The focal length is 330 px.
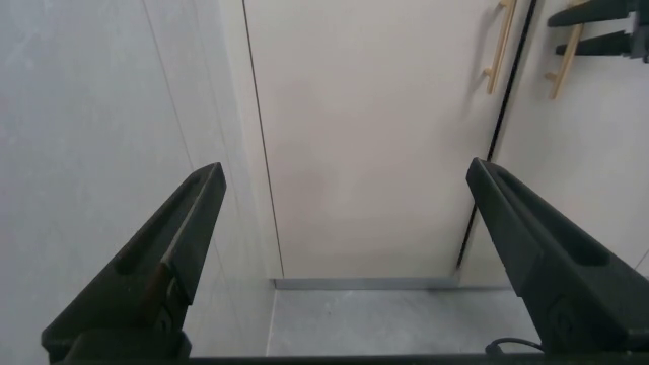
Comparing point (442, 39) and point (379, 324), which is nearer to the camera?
point (442, 39)

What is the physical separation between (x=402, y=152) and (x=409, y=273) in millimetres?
392

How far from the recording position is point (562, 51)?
57.3cm

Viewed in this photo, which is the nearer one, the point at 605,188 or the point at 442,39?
the point at 442,39

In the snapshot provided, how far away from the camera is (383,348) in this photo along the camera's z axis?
0.764m

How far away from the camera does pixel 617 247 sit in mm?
774

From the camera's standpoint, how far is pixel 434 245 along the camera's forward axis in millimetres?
850

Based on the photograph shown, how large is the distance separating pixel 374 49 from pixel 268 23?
188 mm

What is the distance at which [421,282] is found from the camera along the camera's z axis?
2.996 feet

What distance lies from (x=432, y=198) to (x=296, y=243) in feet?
1.142

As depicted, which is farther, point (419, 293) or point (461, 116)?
point (419, 293)

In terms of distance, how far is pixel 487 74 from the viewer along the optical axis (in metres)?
0.602

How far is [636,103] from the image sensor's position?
2.116 ft

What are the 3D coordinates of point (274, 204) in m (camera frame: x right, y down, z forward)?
(-0.114, 0.039, 0.761)

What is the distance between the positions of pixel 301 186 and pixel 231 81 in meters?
0.260

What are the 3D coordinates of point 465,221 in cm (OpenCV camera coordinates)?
(34.7, 8.3, 80.4)

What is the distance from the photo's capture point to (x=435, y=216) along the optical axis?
79.1 cm

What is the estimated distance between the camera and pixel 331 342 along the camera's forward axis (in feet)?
2.532

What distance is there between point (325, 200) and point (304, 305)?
29.3cm

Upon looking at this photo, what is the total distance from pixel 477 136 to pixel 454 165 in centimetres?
7.6

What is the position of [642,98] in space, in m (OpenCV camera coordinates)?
(0.624, -0.174, 0.640)
